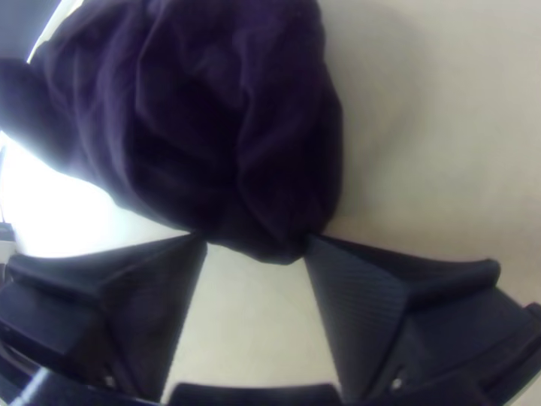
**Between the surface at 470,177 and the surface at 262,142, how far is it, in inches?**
4.3

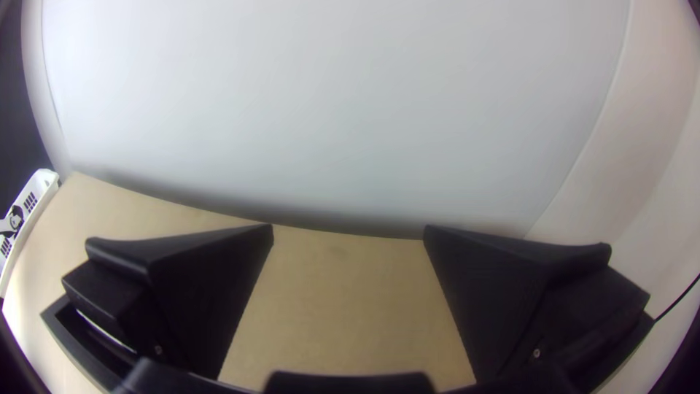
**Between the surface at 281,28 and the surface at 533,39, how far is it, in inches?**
17.9

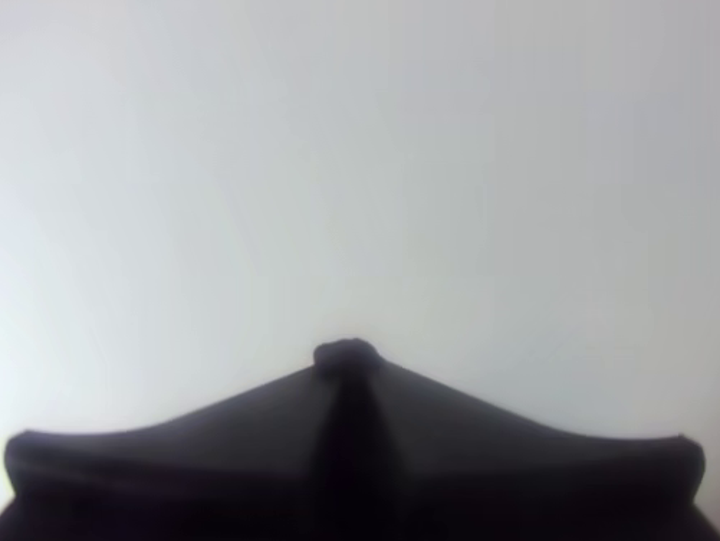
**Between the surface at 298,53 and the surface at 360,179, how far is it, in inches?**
5.3

